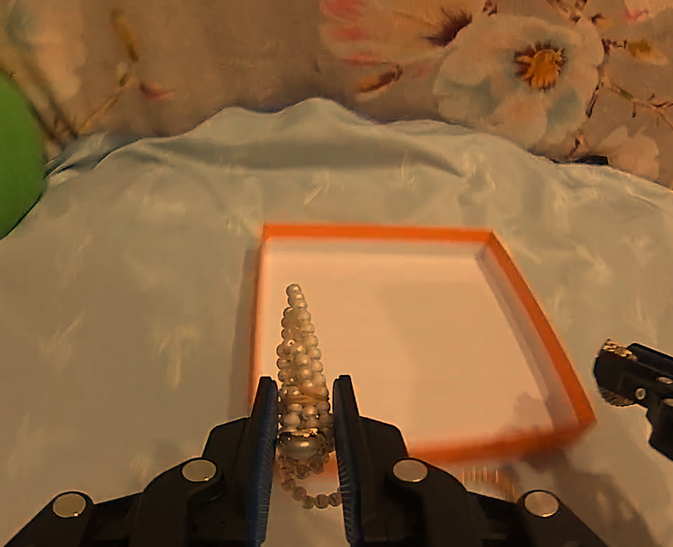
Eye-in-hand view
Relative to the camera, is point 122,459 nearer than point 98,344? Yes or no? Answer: Yes.
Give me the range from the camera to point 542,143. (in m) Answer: 0.522 m.
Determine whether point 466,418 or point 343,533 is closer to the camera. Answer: Point 343,533.
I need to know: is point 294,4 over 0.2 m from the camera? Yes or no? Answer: Yes.
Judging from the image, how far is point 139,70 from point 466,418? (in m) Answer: 0.477 m.
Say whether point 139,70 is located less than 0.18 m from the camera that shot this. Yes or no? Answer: No.
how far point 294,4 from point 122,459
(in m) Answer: 0.433 m.
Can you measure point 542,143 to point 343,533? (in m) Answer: 0.531 m.
